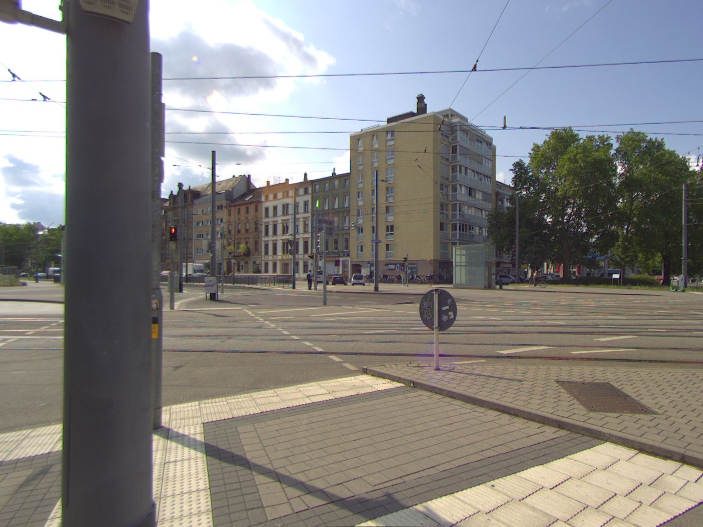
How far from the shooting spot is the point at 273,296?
24.1 m

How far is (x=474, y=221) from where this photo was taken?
6484cm

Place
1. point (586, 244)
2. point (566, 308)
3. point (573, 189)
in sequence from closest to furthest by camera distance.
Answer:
point (566, 308) → point (573, 189) → point (586, 244)

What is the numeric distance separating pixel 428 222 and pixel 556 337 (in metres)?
51.3

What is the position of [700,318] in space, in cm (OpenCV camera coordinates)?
(1148, 173, 1360)

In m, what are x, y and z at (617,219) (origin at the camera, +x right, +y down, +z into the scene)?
(34.63, -5.48, 54.42)

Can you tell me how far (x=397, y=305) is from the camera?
697 inches

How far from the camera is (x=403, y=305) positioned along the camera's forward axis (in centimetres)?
1758

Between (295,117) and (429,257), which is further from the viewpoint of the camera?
(429,257)

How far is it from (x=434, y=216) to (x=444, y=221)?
482 centimetres

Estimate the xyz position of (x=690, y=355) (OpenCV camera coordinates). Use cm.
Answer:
(608, 159, 742)

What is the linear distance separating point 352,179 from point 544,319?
59016 mm

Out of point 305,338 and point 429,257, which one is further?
point 429,257

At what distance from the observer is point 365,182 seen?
6798 centimetres

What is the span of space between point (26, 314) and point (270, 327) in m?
8.31

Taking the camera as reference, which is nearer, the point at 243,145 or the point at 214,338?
the point at 243,145

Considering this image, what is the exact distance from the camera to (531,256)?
51.8m

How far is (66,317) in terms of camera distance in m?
13.0

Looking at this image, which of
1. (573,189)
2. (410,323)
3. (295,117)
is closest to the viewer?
(295,117)

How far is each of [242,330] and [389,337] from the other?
3585 millimetres

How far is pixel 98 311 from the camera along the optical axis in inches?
589

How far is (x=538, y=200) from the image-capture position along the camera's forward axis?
2484 inches

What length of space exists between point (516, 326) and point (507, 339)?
238cm
